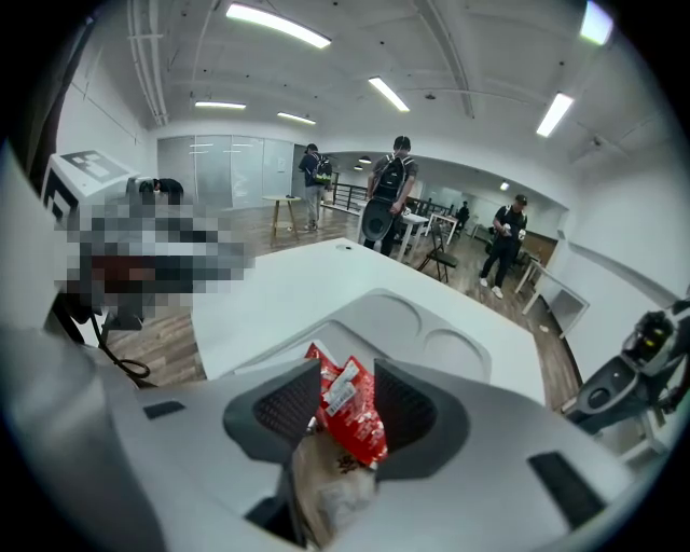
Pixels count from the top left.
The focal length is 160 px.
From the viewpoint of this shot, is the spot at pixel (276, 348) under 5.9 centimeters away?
Nope
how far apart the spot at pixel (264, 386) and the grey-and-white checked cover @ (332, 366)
Grey-and-white checked cover not found
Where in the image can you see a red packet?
(347, 405)
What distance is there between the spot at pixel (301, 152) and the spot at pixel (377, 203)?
506.6 centimeters
